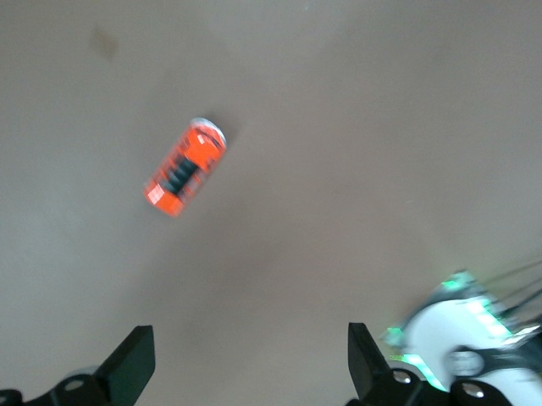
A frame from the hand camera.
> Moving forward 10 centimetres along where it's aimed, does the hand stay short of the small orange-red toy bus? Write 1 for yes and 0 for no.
1
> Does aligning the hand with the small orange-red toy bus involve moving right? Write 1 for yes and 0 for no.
0
